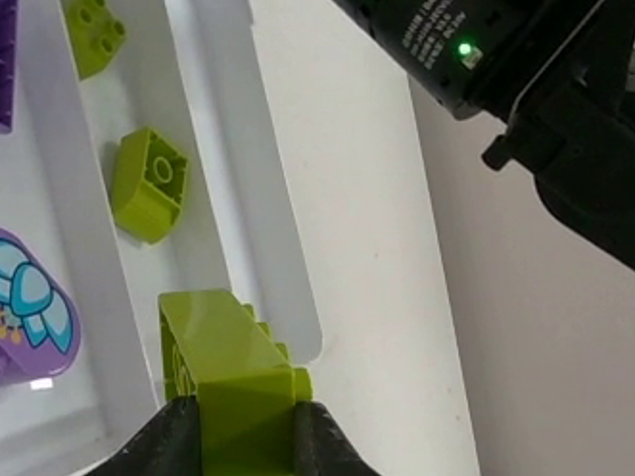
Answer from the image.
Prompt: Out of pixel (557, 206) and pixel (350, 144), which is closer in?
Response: pixel (557, 206)

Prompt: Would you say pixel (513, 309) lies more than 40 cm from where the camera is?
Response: yes

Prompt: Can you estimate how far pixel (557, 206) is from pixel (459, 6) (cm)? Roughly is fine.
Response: 8 cm

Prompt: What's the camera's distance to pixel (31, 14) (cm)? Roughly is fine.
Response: 34 cm

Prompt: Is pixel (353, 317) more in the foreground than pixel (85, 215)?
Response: no

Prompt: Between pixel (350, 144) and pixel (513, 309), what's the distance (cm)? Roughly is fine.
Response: 29 cm

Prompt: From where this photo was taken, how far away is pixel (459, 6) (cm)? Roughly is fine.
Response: 29 cm

